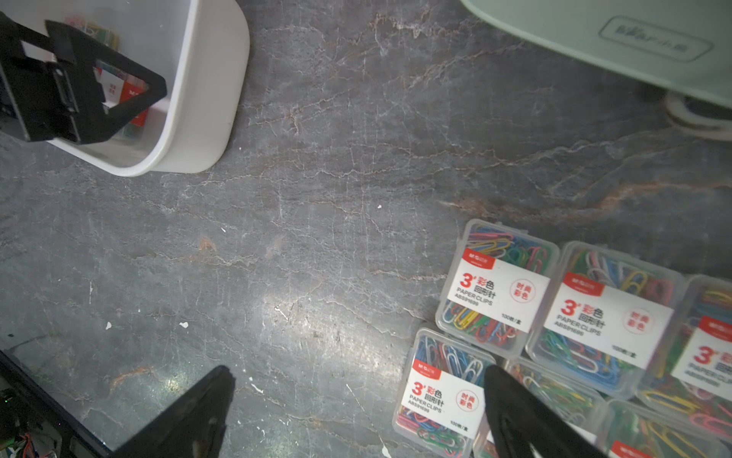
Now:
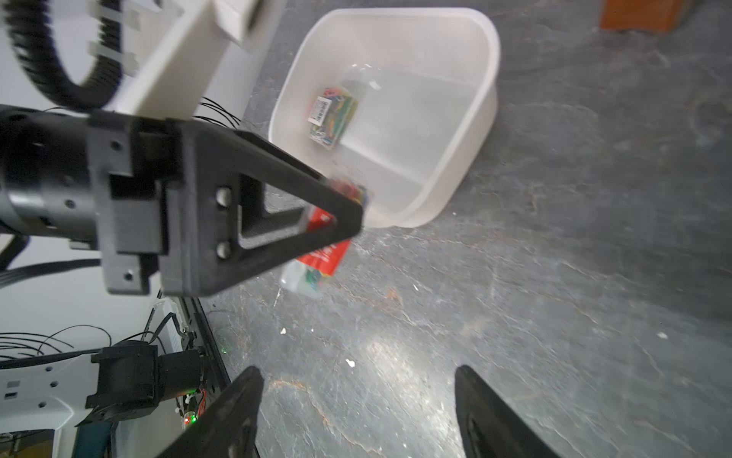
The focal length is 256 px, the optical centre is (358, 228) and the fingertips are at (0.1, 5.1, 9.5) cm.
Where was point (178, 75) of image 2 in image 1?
out of view
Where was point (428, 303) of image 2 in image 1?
[236, 240]
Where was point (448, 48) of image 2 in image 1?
out of view
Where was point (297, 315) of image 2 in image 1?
[119, 302]
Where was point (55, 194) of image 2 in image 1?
out of view
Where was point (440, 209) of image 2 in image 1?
[223, 145]
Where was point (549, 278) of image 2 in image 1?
[315, 187]
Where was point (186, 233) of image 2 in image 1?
out of view
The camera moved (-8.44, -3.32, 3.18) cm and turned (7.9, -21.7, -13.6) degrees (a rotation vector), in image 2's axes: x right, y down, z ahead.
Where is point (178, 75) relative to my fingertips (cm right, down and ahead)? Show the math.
Same point in image 1: out of view, so can't triangulate
Depth: about 10.8 cm
Right of the camera: about -7.6 cm
Down from the camera: about -6.0 cm
Offset = (right, down, depth) - fingertips = (-7.6, -6.0, 10.8) - (0.1, 5.1, 9.5) = (-7.7, -11.1, 1.3) cm
Would the fingertips close on that exact spot? no
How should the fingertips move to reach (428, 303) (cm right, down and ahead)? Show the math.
Same point in image 1: (236, 240)
Lens distortion: small
Corrected for the turn = (236, 240) rotated by (-7.9, 21.7, 13.6) degrees = (336, 257)
Shift in x = 336 - 428 = -92 px
Pixels from centre = 336 - 358 = -22 px
Depth = (focal length * move right - pixels from centre * move ahead) / shift = (256 * (-8.44) - (-22) * 3.18) / (-92) = (-2160.64 - (-69.96)) / (-92) = -2090.68 / (-92) = 22.7 cm
Right of the camera: about 6.2 cm
Down from the camera: about 6.2 cm
Offset = (right, down, depth) - fingertips = (6.2, 6.2, 22.7) - (0.1, 5.1, 9.5) = (6.1, 1.1, 13.2) cm
Would the fingertips close on that exact spot? no
